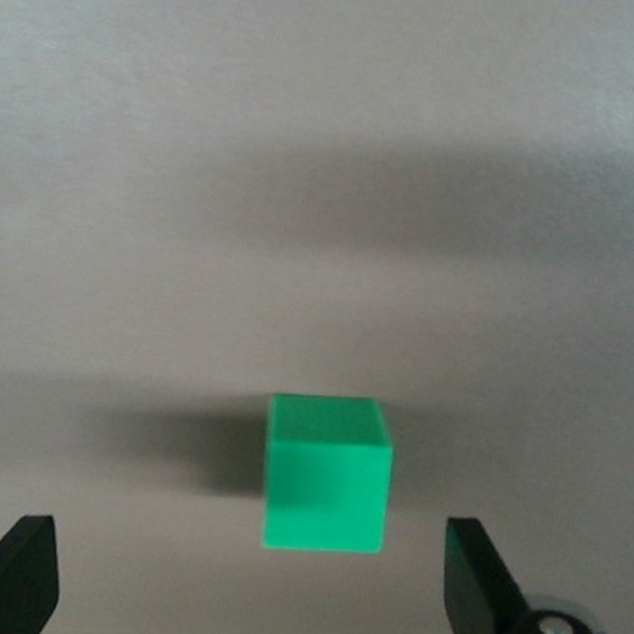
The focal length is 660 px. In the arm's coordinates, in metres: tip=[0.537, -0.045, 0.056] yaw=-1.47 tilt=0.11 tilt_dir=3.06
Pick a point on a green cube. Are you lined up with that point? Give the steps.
Green cube: at (326, 472)
Spot straight below the gripper: (255, 535)
Error right in the picture ≈ 0.020 m
Error up in the picture ≈ 0.018 m
Picture right, in the arm's axes = (cos(yaw), sin(yaw)) = (cos(-1.47), sin(-1.47)) = (0.101, -0.995)
Picture up, in the arm's axes = (-sin(yaw), cos(yaw)) = (0.995, 0.101)
Move = error right × picture right + error up × picture up = 0.020 × (0.101, -0.995) + 0.018 × (0.995, 0.101) = (0.020, -0.018) m
New position = tip + move = (0.537, -0.045) + (0.020, -0.018) = (0.557, -0.063) m
Distance to move = √(0.020² + (-0.018)²) = 0.027 m
Lined up (within 0.02 m)? 0.027 ≥ 0.02, so no
